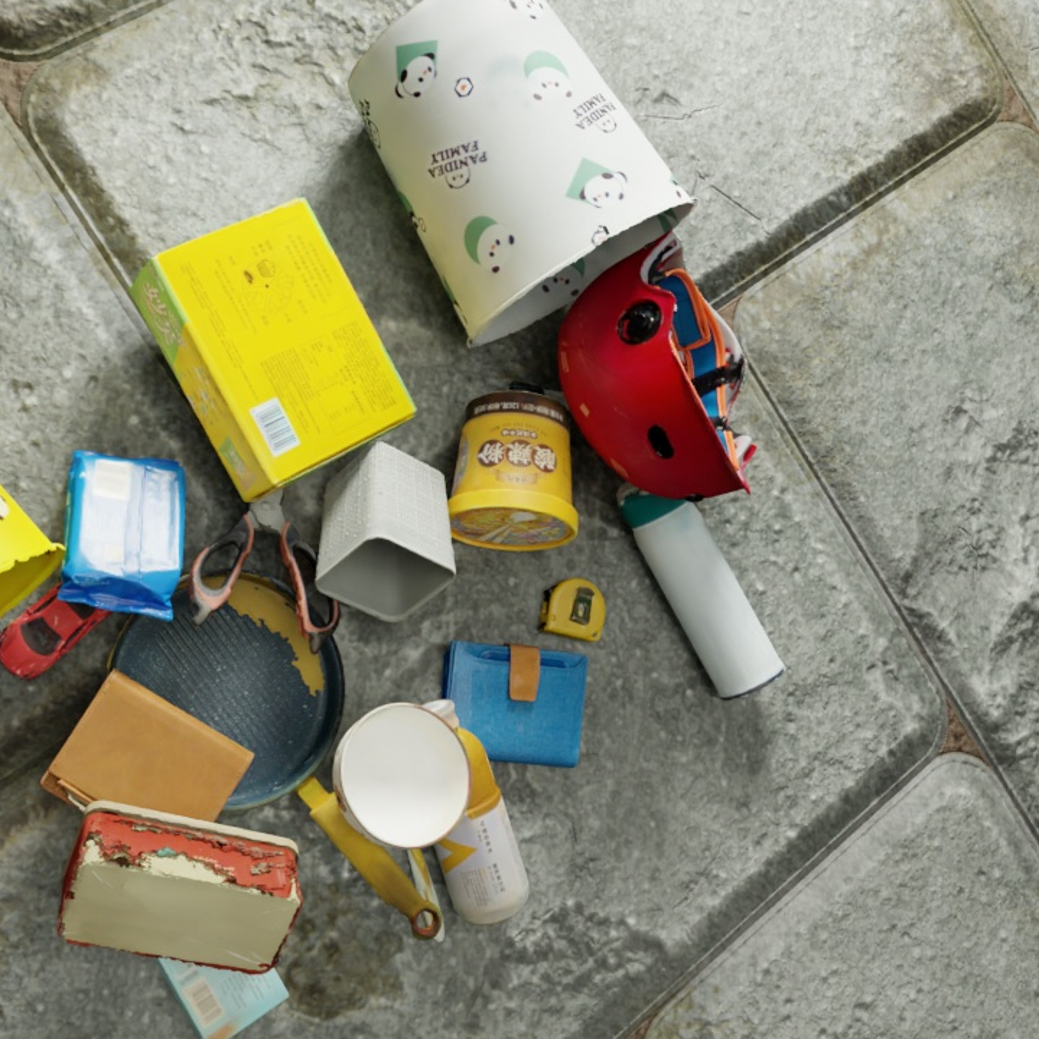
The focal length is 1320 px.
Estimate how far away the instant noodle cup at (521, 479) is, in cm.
116.7
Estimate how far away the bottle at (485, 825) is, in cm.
111.9
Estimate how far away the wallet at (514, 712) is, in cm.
117.7
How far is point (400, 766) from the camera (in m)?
1.021
